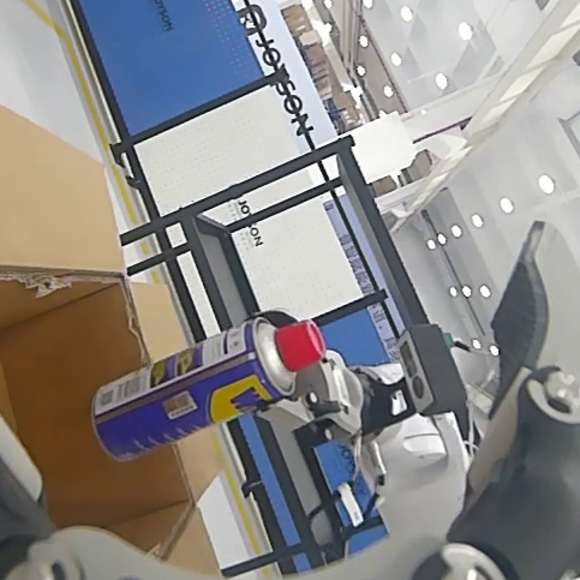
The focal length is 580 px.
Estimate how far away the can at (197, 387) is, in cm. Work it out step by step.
True size: about 18.9 cm
Edge pixels: (95, 430), (322, 336)
Size in pixels = sqrt((322 - 95)^2 + (430 - 336)^2) = 246 px
Depth = focal length * true size / size in pixels = 580 * 18.9 / 246 = 44.6 cm
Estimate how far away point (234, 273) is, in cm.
131.9
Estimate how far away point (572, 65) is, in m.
5.560
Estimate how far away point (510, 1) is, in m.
5.095
